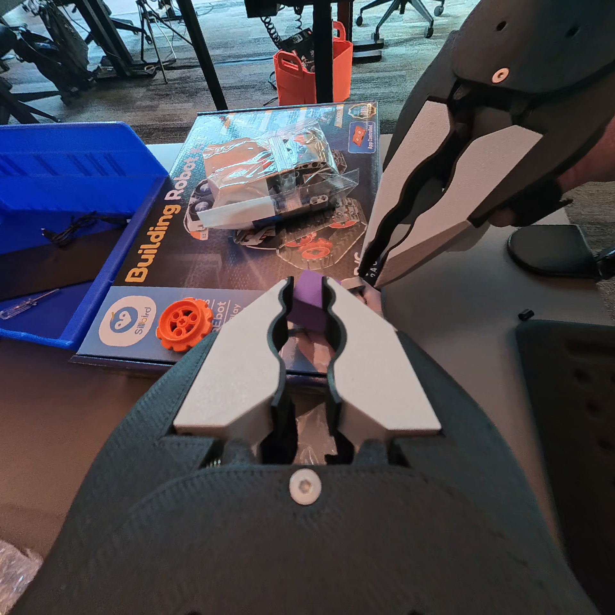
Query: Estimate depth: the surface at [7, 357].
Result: 26.3 cm.
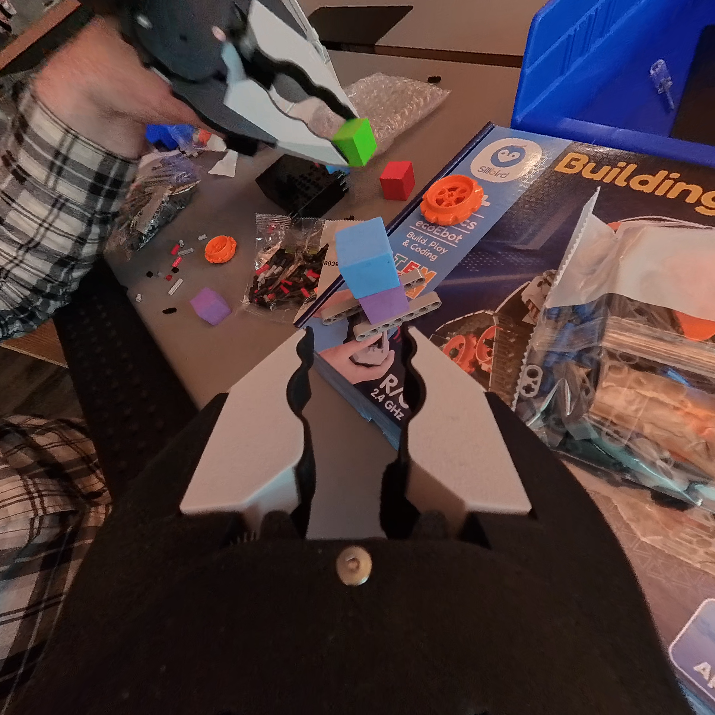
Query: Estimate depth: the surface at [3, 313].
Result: 32.0 cm.
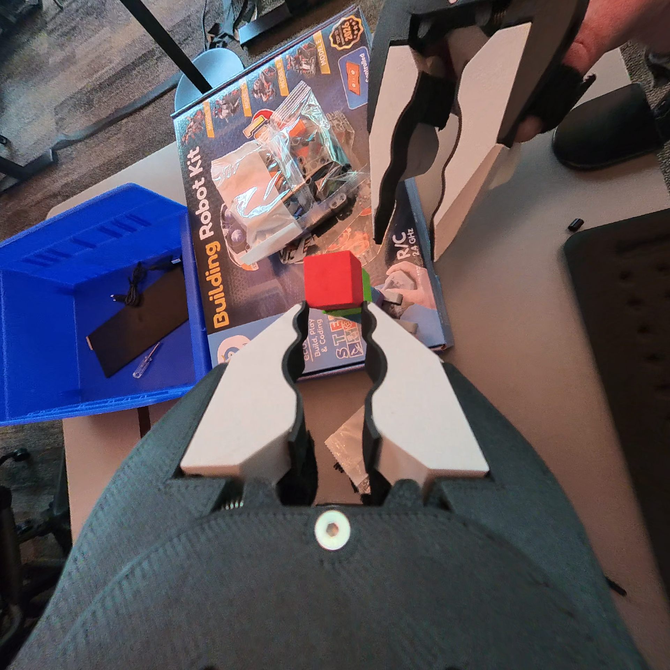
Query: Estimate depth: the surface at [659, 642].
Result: 21.4 cm.
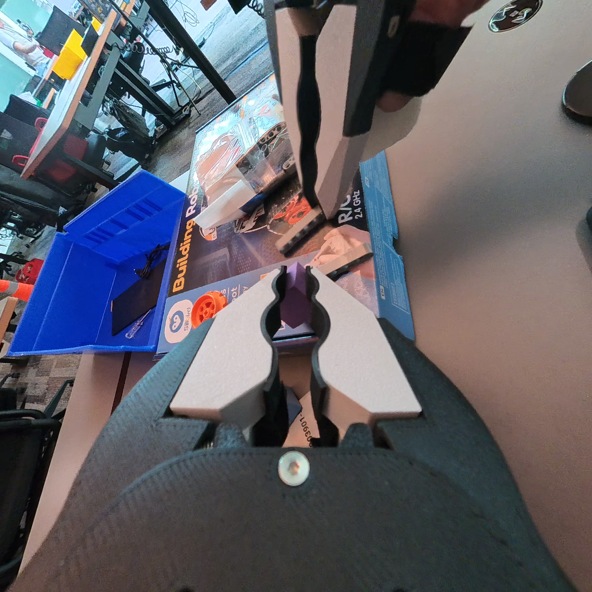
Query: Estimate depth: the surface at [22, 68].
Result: 488.0 cm.
